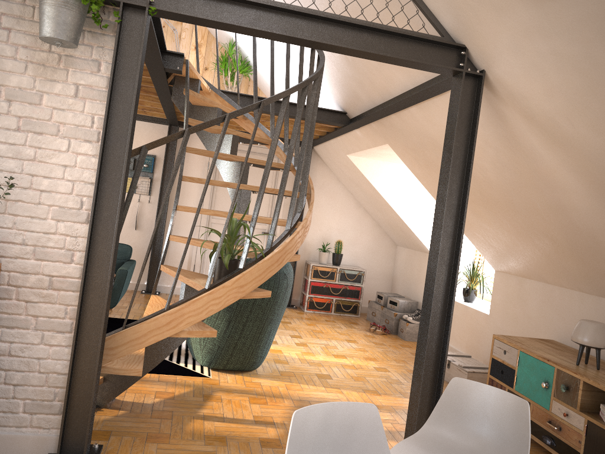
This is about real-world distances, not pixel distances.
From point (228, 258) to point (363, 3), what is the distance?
1.94 m

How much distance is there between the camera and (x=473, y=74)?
3060mm

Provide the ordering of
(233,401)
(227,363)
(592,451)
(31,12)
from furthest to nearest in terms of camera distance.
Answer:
(227,363) > (233,401) > (592,451) > (31,12)

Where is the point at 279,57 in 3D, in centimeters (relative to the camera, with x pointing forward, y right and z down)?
(582, -25, -164)

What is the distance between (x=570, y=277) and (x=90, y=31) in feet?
12.6

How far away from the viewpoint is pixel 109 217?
8.89ft

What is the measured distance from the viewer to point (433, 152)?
4457 mm

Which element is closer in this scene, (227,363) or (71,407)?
(71,407)

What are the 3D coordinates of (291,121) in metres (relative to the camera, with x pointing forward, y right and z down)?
(6.01, -0.13, -0.96)

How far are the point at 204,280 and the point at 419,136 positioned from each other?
7.23 ft

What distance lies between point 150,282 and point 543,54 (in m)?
6.03

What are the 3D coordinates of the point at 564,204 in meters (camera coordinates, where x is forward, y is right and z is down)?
(3.45, 1.73, 0.00)

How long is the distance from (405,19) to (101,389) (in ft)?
10.0

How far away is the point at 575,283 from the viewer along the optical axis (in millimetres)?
4183

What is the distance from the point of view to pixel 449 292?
3.09 meters

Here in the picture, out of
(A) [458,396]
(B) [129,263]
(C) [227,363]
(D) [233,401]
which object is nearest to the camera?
(A) [458,396]

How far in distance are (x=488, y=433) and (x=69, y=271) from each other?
211 centimetres

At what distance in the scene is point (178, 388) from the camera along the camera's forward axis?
12.7 ft

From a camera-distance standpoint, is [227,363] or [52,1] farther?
[227,363]

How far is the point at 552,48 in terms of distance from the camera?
8.22ft

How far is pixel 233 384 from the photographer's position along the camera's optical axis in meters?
4.11

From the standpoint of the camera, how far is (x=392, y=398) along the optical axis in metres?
4.29

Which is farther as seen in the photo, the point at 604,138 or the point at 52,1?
the point at 604,138
